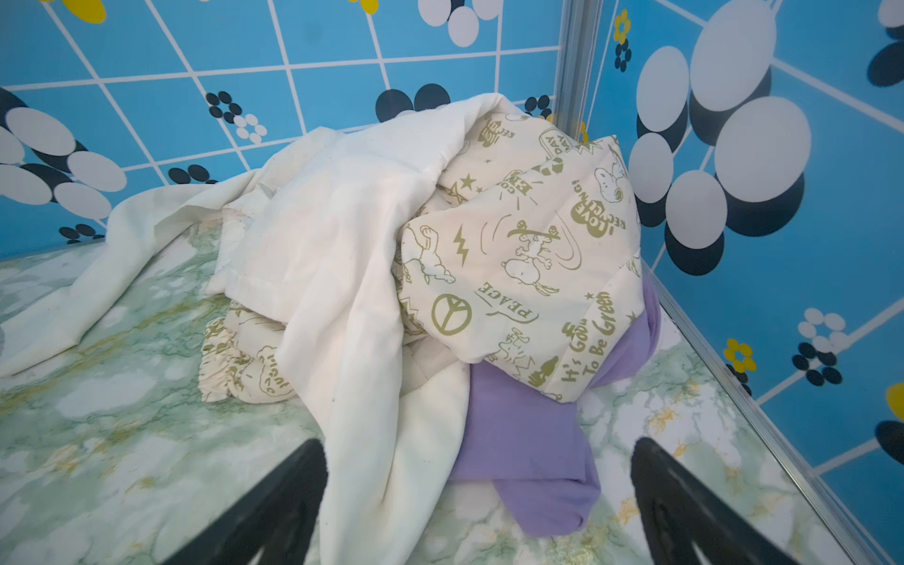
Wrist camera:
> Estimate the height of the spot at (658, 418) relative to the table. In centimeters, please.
It's 0.0 centimeters up.
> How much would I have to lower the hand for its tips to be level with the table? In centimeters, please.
The tips are 17.0 centimeters up.
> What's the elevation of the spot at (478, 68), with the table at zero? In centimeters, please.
Its height is 11.8 centimeters.
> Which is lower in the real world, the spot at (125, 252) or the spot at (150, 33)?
The spot at (125, 252) is lower.
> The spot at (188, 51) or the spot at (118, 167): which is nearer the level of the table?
The spot at (118, 167) is lower.
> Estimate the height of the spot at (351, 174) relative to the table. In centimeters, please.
Its height is 12.0 centimeters.
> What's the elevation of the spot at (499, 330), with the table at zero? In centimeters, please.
It's 8.5 centimeters up.
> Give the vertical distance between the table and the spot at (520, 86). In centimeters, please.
Its height is 8.7 centimeters.
